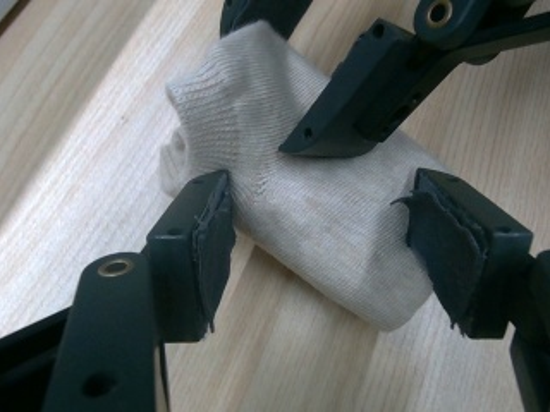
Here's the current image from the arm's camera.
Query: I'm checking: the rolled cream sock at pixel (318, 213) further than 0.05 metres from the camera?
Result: Yes
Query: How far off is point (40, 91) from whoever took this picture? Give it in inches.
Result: About 5.5 inches
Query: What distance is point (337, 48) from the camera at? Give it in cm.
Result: About 14.5 centimetres
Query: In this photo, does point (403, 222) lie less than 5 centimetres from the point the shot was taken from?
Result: No
